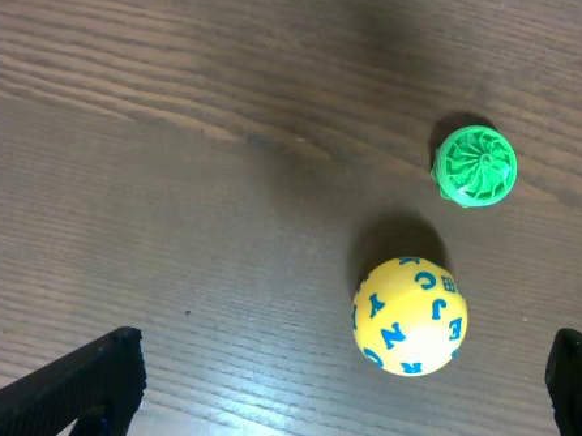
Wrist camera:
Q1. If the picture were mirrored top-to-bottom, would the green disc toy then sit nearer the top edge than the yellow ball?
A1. no

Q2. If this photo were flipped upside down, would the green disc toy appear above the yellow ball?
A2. no

